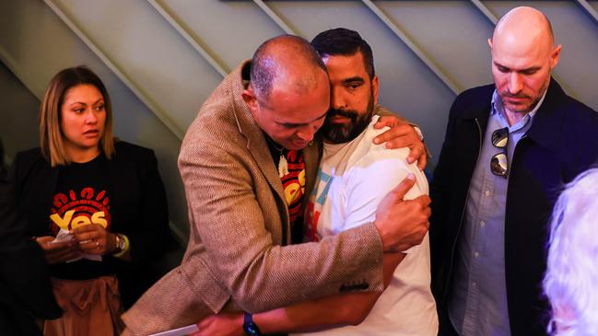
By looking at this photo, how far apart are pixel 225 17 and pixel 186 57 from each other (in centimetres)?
24

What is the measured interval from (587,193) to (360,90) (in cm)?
77

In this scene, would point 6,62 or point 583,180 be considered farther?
point 6,62

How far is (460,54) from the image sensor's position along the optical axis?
8.20ft

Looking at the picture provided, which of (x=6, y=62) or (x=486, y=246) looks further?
(x=6, y=62)

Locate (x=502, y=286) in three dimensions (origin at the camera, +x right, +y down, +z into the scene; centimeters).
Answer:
(71, 41, 214)

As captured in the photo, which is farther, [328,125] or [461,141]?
[461,141]

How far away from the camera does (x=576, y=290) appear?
1.23 m

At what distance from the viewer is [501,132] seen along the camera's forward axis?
7.01 ft

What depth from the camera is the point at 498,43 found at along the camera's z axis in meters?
2.08

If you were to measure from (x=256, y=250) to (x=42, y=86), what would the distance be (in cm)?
168

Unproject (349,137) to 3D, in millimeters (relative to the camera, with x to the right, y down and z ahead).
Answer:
(153, -92, 1865)

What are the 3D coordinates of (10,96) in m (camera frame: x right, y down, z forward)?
(-1.31, -0.33, 2.82)

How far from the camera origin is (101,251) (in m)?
2.42

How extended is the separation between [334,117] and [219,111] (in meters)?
0.34

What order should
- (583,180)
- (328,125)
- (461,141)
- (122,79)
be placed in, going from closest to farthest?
(583,180) < (328,125) < (461,141) < (122,79)

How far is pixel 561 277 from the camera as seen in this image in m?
1.28

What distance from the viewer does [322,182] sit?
189cm

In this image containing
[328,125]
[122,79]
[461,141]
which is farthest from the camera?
[122,79]

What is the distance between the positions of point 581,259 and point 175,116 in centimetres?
192

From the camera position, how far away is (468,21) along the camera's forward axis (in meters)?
2.46

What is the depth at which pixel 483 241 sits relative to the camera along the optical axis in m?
2.17

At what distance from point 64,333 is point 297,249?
4.26 ft
